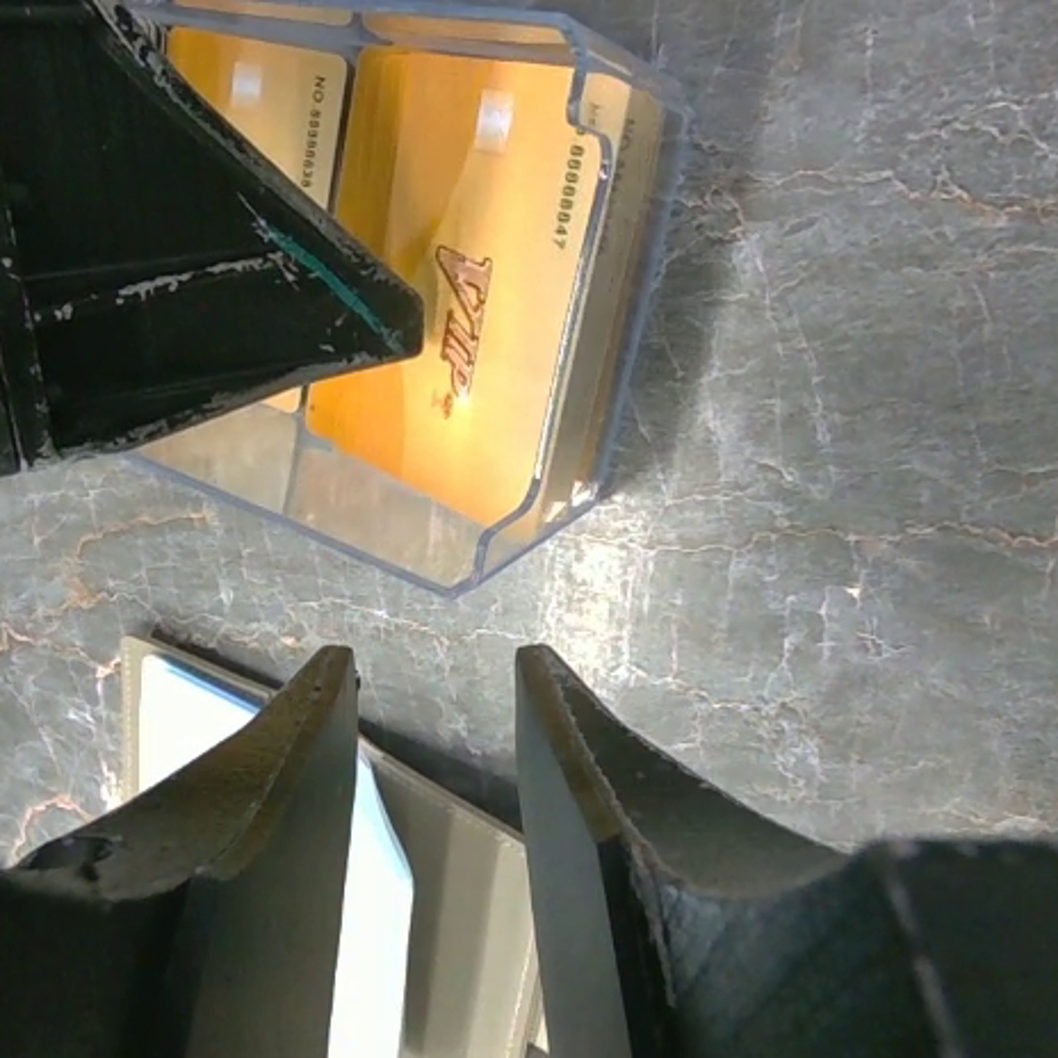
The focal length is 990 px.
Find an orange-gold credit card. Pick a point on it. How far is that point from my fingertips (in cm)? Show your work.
Where the fingertips would meet: at (436, 664), depth ≈ 14.9 cm
Orange-gold credit card: at (473, 169), depth ≈ 19.5 cm
Ahead = object depth − fingertip depth = 19.5 − 14.9 = 4.6 cm
Right of the fingertips ≈ 0.7 cm
Down from the fingertips ≈ -9.3 cm
Straight-line distance = √(ahead² + right² + down²) = √(4.6² + 0.7² + (-9.3)²) = 10.4 cm
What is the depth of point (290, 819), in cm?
8.4
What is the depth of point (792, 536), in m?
0.206
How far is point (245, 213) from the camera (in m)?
0.162
